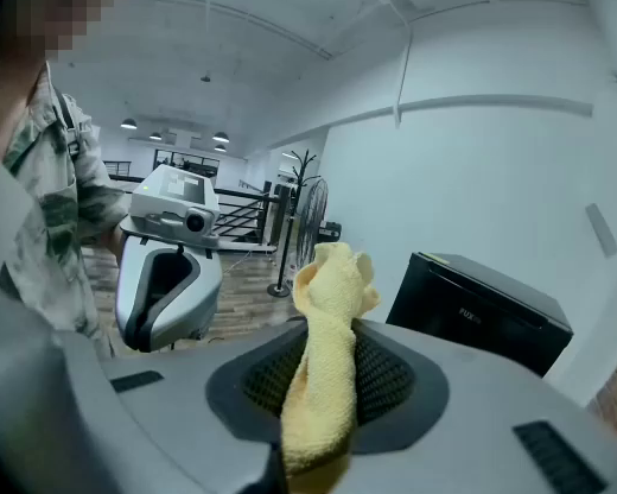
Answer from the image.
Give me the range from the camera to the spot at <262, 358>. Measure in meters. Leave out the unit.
0.069
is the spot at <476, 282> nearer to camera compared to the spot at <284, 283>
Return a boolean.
True
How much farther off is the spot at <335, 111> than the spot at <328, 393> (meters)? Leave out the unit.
1.688
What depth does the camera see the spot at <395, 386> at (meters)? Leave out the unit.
0.061
